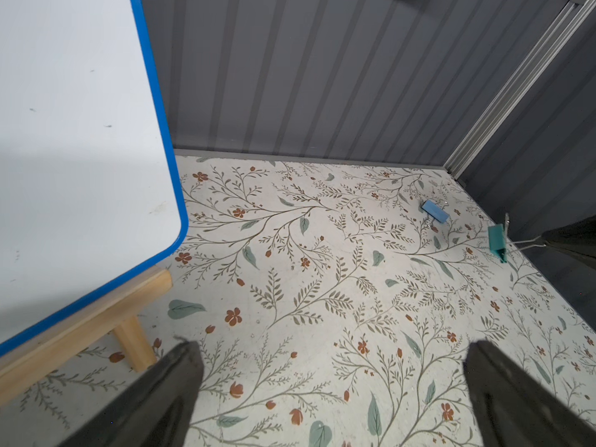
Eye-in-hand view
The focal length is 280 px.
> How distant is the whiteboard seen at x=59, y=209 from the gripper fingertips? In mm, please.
155 mm
